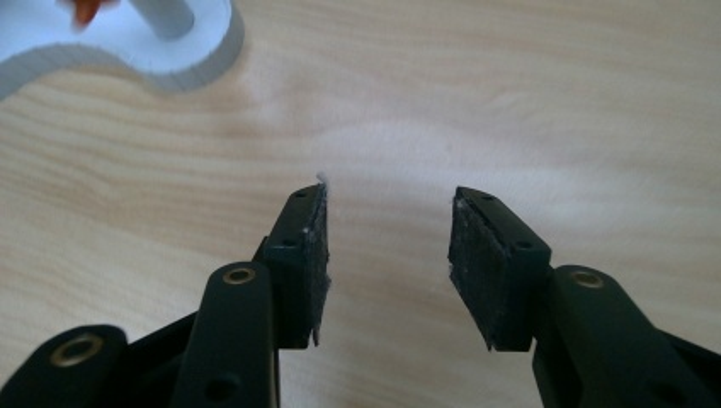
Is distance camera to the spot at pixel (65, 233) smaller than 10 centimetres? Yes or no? No.
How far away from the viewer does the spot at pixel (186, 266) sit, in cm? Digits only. 16.0
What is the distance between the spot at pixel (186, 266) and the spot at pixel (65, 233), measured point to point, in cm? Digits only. 5.9
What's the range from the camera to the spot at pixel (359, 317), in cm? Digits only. 15.2
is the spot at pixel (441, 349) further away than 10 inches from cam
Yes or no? No.
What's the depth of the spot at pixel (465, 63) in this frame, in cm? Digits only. 17.5
